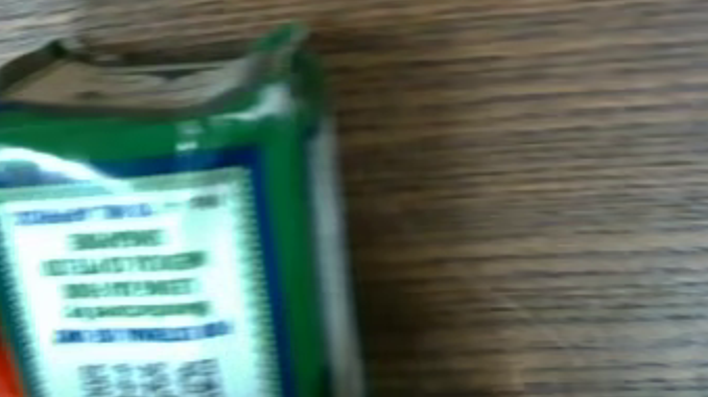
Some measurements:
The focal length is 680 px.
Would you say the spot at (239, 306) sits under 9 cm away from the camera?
Yes
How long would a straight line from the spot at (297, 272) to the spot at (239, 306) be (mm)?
6 mm
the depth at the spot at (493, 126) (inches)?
3.3 in
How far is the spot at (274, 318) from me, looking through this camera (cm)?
6.5 cm
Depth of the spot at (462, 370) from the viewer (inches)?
3.8 in
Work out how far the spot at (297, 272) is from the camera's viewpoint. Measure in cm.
6.5 cm
